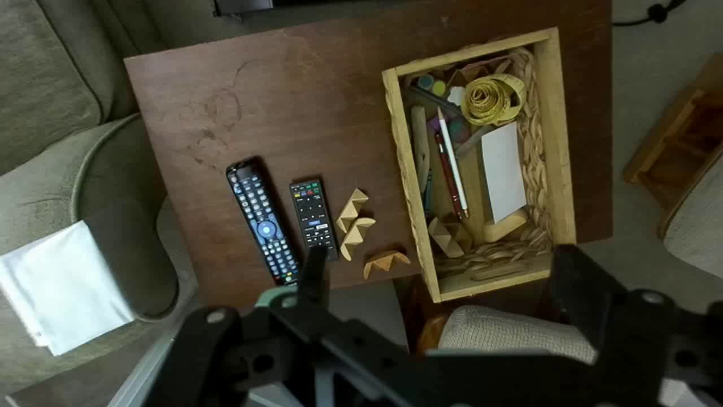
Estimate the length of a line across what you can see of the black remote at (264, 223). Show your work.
Physical size ≈ 5.0 cm
Endpoints: (250, 230), (281, 216)
Apparent size = √((281 - 250)² + (230 - 216)²) = 34 px
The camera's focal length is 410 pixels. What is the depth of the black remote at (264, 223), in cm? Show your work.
Distance from the camera = focal length × physical size / apparent size = 410 × 5.0 / 34 = 60.3 cm
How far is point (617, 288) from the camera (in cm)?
12.5
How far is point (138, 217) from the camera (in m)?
0.62
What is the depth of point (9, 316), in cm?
59.5
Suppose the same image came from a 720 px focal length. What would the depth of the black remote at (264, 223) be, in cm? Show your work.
Distance from the camera = focal length × physical size / apparent size = 720 × 5.0 / 34 = 105.9 cm
